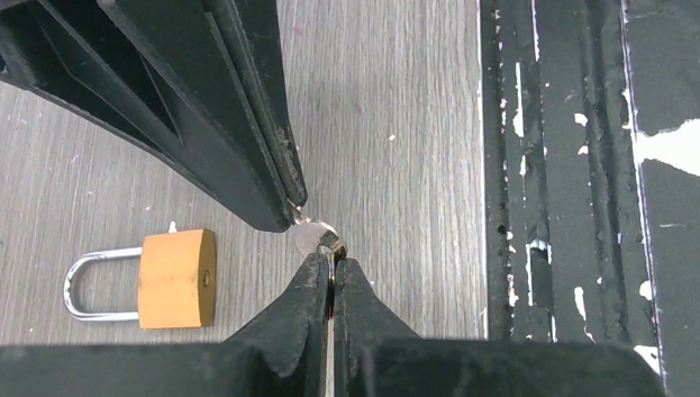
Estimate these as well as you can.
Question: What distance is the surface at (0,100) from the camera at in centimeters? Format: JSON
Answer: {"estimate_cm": 39.7}

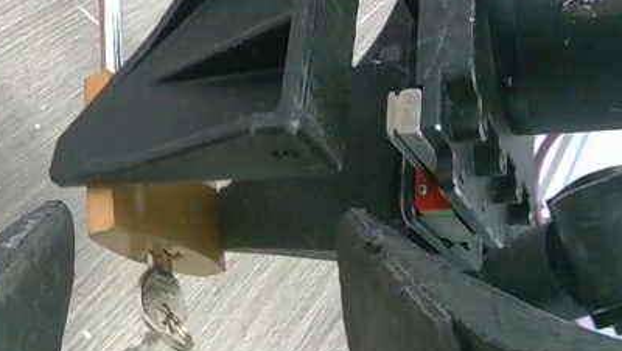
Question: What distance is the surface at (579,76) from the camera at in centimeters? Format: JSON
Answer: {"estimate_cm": 13.8}

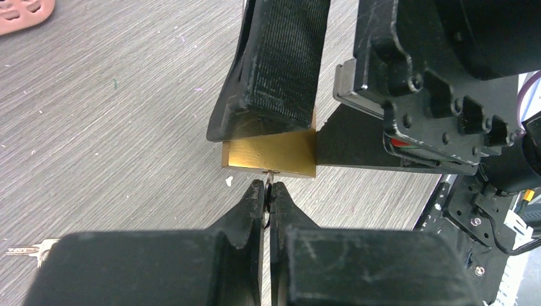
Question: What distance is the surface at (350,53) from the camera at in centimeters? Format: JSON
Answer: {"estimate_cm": 38.7}

